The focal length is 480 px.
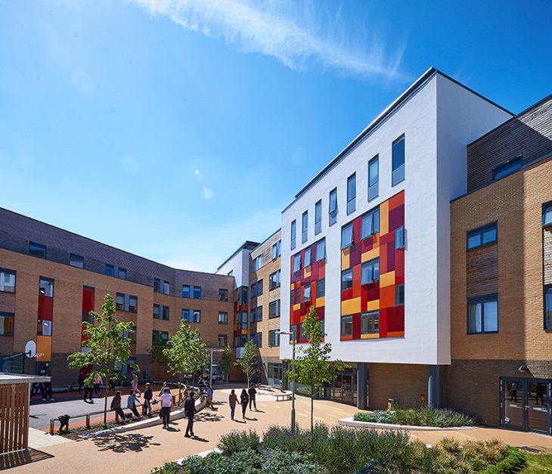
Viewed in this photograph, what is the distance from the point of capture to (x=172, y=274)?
183 feet

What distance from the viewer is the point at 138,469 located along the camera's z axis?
1471cm

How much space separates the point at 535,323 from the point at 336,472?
36.3 ft

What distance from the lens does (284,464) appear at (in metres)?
13.1

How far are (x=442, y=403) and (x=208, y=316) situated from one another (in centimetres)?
3765

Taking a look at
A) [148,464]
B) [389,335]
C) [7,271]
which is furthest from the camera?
[7,271]

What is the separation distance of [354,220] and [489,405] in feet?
47.5

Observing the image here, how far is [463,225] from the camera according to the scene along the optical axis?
23328mm

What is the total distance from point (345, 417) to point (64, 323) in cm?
2280

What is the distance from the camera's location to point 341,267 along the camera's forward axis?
3341 cm

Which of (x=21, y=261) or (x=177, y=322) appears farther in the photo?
(x=177, y=322)

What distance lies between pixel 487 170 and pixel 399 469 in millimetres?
15931

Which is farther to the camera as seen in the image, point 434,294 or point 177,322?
point 177,322

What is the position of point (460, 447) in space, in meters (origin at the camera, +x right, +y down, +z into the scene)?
(5.84, 6.66, 15.15)

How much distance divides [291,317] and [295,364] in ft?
75.2

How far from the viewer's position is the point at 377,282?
1129 inches

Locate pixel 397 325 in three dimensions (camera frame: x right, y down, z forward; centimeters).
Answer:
(667, 486, 2634)

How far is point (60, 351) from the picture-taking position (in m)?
36.0

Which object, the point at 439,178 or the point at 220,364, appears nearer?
the point at 439,178

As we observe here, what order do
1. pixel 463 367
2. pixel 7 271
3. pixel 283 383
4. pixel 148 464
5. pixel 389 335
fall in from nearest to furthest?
1. pixel 148 464
2. pixel 463 367
3. pixel 389 335
4. pixel 7 271
5. pixel 283 383

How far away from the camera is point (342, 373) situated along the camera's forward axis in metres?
34.2

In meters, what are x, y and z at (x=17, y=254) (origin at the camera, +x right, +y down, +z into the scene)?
(-17.62, 1.18, 32.62)

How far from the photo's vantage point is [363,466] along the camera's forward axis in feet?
43.4
